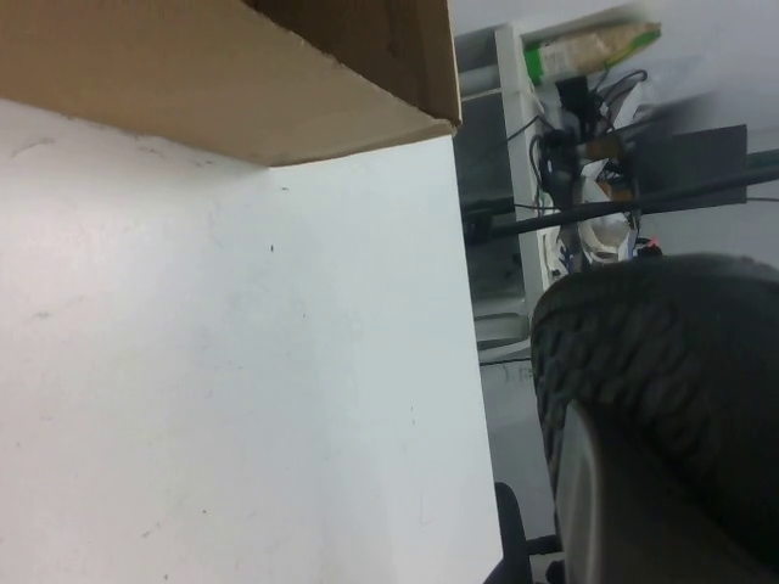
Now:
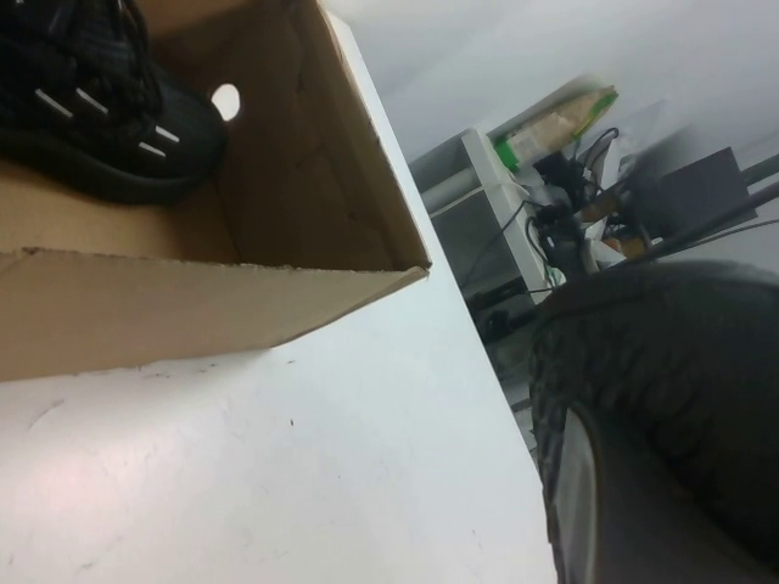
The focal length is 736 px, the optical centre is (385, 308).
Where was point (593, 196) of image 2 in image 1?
[602, 133]
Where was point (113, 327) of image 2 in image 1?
[132, 69]
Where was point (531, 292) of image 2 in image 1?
[516, 206]
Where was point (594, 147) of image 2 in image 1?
[618, 85]
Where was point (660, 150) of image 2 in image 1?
[678, 108]
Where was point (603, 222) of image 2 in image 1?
[602, 163]
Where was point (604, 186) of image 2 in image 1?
[615, 126]
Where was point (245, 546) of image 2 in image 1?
[201, 349]
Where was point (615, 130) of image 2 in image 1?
[643, 73]
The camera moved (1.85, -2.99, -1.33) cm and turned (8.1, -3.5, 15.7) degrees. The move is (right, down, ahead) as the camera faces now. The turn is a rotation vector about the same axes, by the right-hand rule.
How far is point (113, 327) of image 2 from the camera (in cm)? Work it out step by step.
In image 1: (132, 69)
Lens distortion: small
Without the rotation = (132, 69) rotated by (-8.1, 3.5, -15.7) degrees = (149, 249)
Parallax in y = 249 - 327 = -78 px
Pixels from centre = 249 - 308 = -59 px
Depth = (focal length * move down - pixels from centre * move ahead) / parallax = (736 * (-2.99) - (-59) * (-1.33)) / (-78) = (-2200.64 - 78.47) / (-78) = -2279.11 / (-78) = 29.2 cm
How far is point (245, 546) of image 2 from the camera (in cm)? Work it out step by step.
In image 1: (201, 349)
Lens distortion: small
Without the rotation = (201, 349) rotated by (-8.1, 3.5, -15.7) degrees = (276, 496)
Parallax in y = 496 - 546 = -50 px
Pixels from centre = 496 - 308 = 188 px
Depth = (focal length * move down - pixels from centre * move ahead) / parallax = (736 * (-2.99) - 188 * (-1.33)) / (-50) = (-2200.64 - (-250.04)) / (-50) = -1950.6 / (-50) = 39.0 cm
